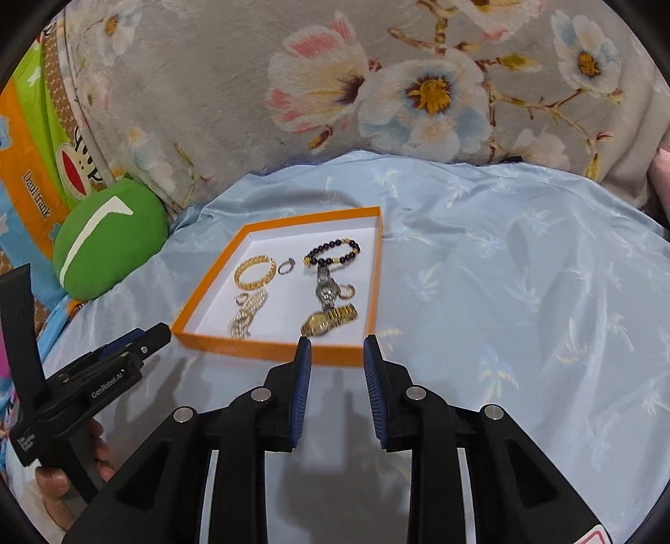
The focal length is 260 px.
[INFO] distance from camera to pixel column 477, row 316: 0.202 m
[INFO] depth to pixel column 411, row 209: 0.320 m
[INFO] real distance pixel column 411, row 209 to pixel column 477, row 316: 0.173 m
